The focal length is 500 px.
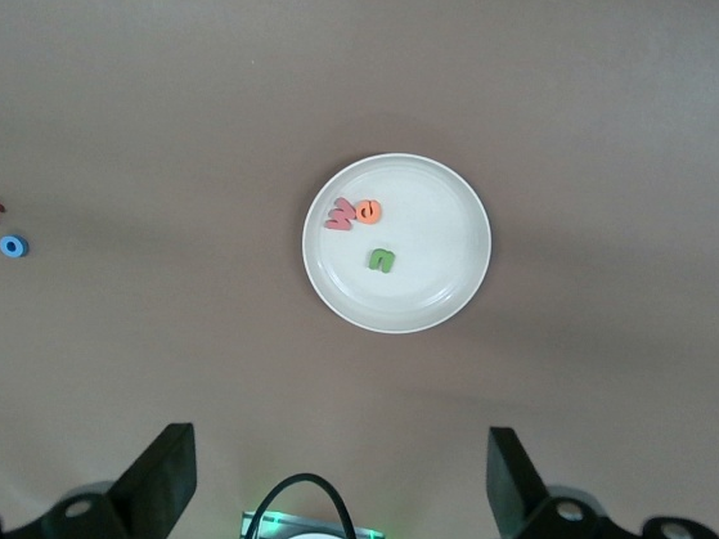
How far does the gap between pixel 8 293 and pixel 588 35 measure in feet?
2.265

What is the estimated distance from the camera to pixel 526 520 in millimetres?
112

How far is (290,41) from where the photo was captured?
48.0cm

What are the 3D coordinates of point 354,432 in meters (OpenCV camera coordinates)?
(-0.006, 0.206, 0.634)

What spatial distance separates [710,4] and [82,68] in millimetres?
613

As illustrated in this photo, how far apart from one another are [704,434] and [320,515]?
1.662 feet

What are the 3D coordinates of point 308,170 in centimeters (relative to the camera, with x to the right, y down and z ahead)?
(-5.4, -10.4, 52.3)

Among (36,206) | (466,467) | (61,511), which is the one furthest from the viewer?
(466,467)

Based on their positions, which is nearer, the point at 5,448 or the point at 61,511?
the point at 61,511

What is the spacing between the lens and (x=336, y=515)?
68.3cm

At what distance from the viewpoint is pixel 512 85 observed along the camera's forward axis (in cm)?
48.3

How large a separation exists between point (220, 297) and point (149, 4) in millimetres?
308

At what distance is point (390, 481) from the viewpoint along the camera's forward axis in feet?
2.155

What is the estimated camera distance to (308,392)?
61.7cm

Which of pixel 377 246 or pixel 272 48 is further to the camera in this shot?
pixel 377 246

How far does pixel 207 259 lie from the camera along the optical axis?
563 millimetres

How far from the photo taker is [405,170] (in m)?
0.509

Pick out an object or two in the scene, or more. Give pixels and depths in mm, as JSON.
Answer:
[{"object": "beige plate", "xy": [446, 274], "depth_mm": 548}]
